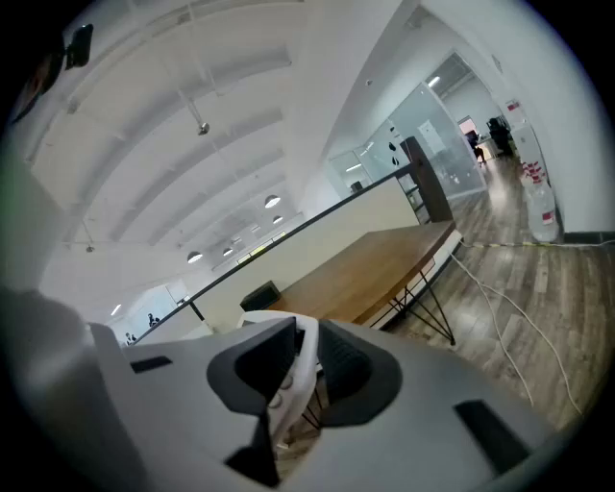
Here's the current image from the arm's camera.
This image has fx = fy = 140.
Operator: How far back from pixel (418, 222) is pixel (366, 157) along the optical axis? Roughly is fine.
Robot: 261cm.
Operator: Estimate the camera's range to pixel (376, 155). Roughly is fine.
Robot: 347cm.
Operator: Point to any table.
Robot: (384, 263)
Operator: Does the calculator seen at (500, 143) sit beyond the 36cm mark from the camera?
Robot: Not in frame.
